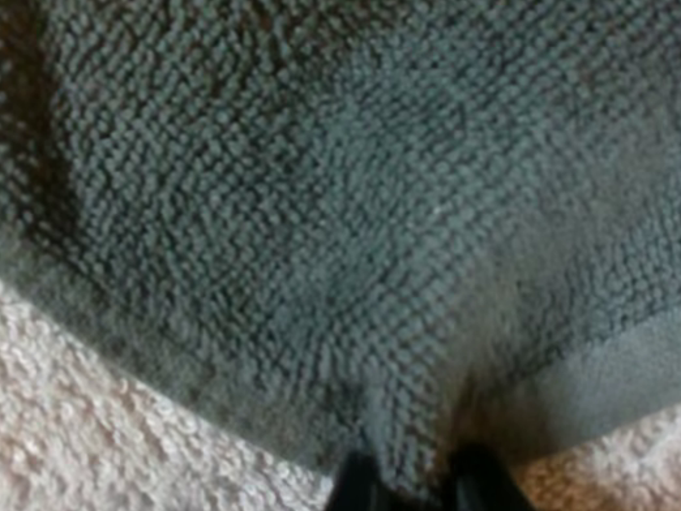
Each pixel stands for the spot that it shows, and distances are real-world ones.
distance from the spot at pixel (x=0, y=335) to the spot at pixel (x=119, y=482) is roughly 2.4 centimetres
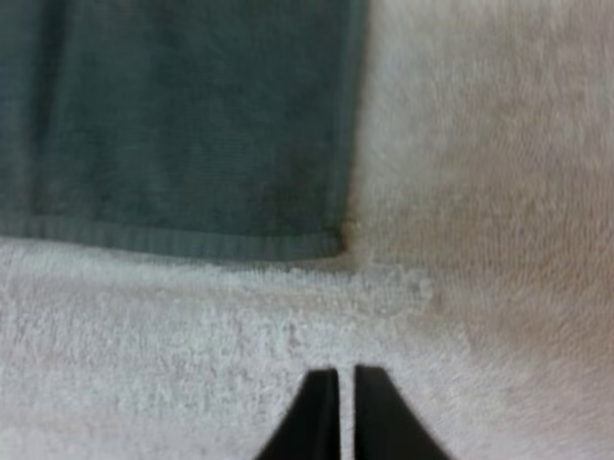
distance from the spot at pixel (x=593, y=312) to the spot at pixel (x=422, y=160) is roughly 10.7 centimetres
